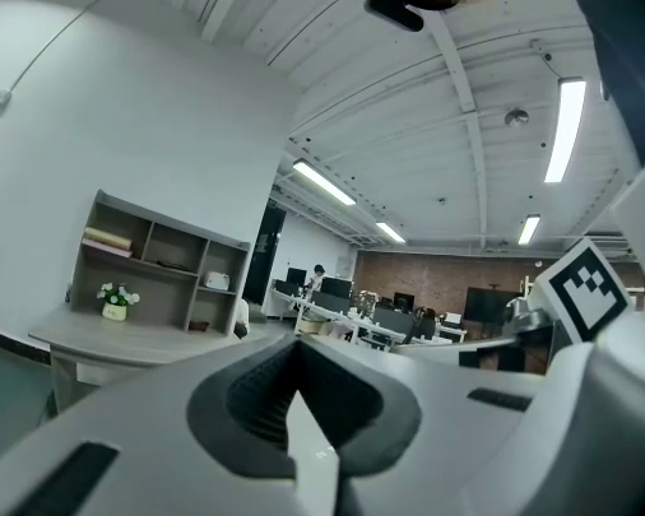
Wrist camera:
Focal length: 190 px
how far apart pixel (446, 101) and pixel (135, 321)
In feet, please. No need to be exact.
Approx. 9ft
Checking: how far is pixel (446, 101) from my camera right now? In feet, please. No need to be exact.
Approx. 4ft
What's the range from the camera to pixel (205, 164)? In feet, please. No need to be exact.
Approx. 3ft
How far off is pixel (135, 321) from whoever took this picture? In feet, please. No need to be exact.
Approx. 2ft
